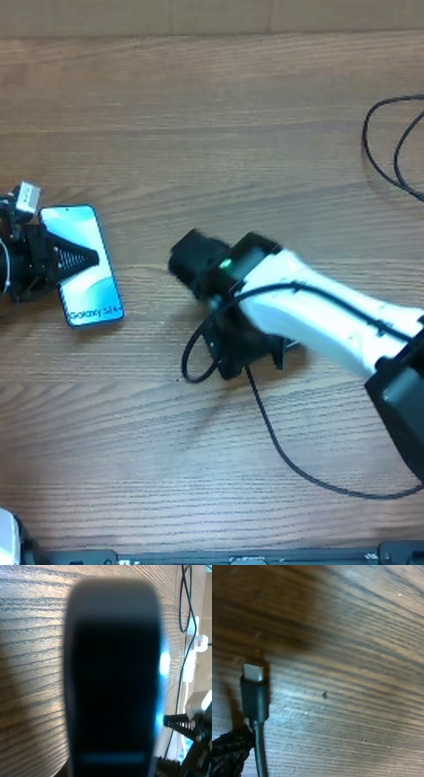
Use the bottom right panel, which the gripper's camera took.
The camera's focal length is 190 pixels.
Input: I need the offset from my fingertips to the charger at x=255, y=700 along my own left/right, up/down and forward/back axes. In m, please.
Output: left 0.039 / up 0.023 / forward 0.000
